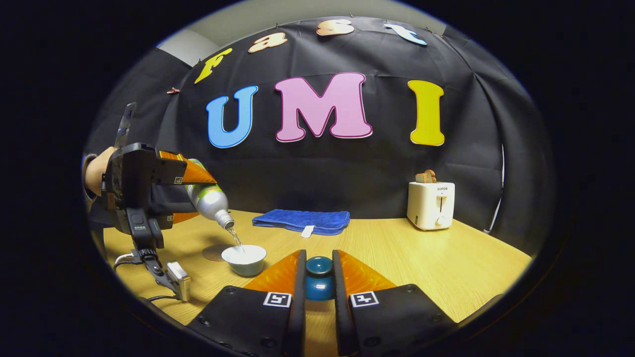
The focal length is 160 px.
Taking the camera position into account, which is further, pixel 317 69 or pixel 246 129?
pixel 246 129

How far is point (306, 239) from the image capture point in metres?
0.44

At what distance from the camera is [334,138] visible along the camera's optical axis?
0.56 metres

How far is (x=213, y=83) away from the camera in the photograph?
610mm

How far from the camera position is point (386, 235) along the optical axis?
411 mm

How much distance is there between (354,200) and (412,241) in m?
0.30

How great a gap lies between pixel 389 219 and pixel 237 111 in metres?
0.86

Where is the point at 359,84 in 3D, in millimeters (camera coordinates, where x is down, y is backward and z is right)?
(-414, -468, 150)

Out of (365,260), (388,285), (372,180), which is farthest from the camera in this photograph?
(372,180)

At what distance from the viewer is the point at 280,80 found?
0.55 metres

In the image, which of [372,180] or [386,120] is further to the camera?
[372,180]

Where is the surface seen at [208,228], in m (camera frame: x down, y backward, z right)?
(0.199, -0.479, -0.423)

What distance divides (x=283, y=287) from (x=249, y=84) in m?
0.85

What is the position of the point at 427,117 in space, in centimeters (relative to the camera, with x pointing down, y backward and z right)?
(-26.3, -42.0, 38.7)

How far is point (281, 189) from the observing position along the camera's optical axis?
669 millimetres

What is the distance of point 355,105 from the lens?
0.49m

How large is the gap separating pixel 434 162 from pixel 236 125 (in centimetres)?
85.8

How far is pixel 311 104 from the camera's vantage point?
538mm

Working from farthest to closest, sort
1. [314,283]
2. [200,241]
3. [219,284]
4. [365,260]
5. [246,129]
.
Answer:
[246,129], [200,241], [365,260], [219,284], [314,283]

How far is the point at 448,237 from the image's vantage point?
294mm

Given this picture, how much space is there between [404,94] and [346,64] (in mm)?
270

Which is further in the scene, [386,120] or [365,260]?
[386,120]

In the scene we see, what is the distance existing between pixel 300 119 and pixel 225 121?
407 millimetres
